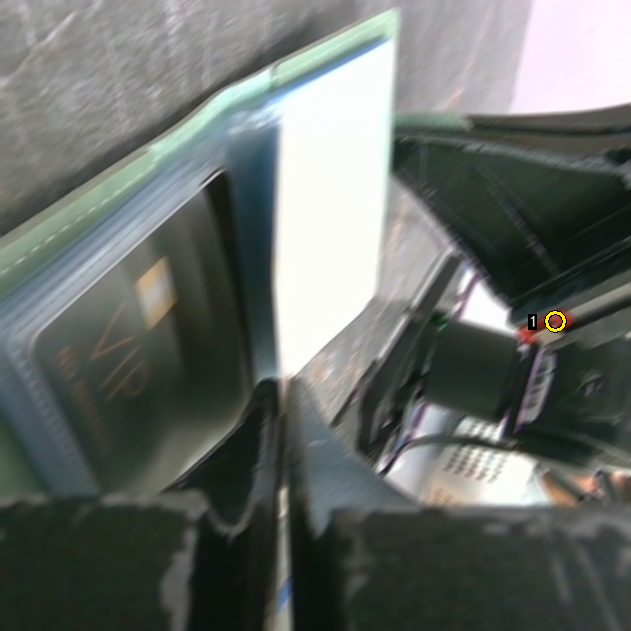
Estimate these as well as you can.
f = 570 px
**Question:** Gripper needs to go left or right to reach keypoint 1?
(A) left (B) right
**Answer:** (B) right

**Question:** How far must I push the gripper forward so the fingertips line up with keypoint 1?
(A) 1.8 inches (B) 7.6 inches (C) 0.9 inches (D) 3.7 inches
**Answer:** (A) 1.8 inches

